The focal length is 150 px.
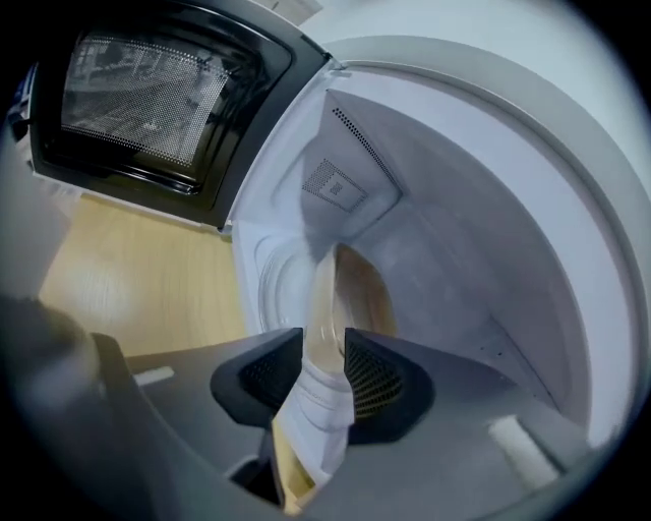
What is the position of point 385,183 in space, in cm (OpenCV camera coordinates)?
(10.9, -13.4, 25.5)

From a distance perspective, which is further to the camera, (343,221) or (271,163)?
(343,221)

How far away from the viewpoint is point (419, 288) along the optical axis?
26.3cm

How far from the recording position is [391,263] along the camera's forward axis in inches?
12.31

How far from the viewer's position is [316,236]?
0.917 ft

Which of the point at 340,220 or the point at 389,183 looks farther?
the point at 340,220

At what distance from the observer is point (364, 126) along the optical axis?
13.9cm

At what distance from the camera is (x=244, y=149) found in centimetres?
12.6

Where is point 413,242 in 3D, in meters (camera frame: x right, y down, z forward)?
(0.179, -0.029, 0.286)

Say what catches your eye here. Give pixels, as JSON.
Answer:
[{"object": "light brown container", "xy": [351, 290]}]

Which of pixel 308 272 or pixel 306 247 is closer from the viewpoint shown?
pixel 308 272

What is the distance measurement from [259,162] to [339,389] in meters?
0.248

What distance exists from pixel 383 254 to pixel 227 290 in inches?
11.76

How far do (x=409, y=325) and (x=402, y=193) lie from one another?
0.259 meters

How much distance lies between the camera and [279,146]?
0.130 m

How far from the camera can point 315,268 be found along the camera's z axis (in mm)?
231

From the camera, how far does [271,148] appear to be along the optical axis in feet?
0.429

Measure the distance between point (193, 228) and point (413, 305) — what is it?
386 millimetres
